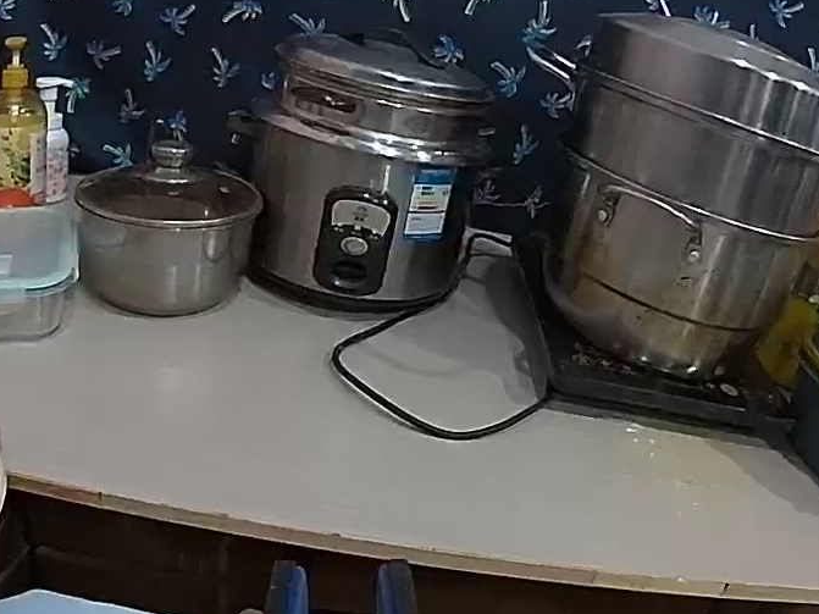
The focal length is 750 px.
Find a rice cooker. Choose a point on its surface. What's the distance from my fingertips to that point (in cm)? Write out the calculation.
Where the fingertips would meet: at (340, 581), depth ≈ 13.1 cm
Rice cooker: at (370, 153), depth ≈ 67.7 cm
Ahead = object depth − fingertip depth = 67.7 − 13.1 = 54.6 cm
Right of the fingertips ≈ 2.7 cm
Down from the fingertips ≈ -25.1 cm
Total distance = √(ahead² + right² + down²) = √(54.6² + 2.7² + (-25.1)²) = 60.2 cm
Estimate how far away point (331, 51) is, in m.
0.675
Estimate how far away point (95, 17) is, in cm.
90.2
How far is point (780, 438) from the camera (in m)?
0.710
